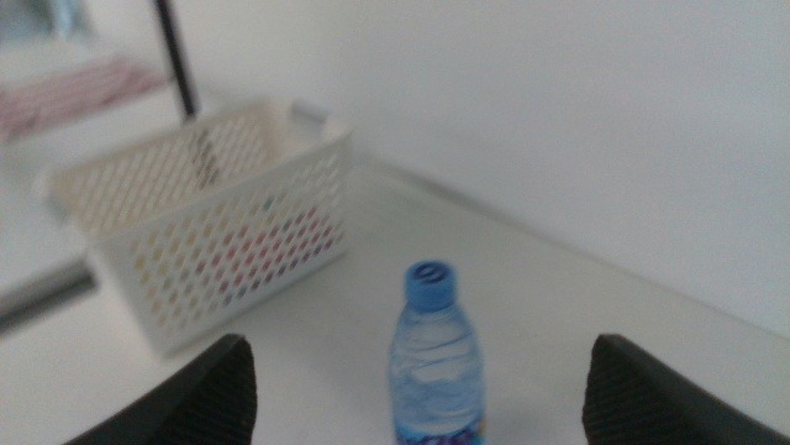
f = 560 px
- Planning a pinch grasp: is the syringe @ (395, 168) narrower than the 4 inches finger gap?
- I can't spot any syringe.
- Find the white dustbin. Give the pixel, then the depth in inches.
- (211, 211), 19.3 inches
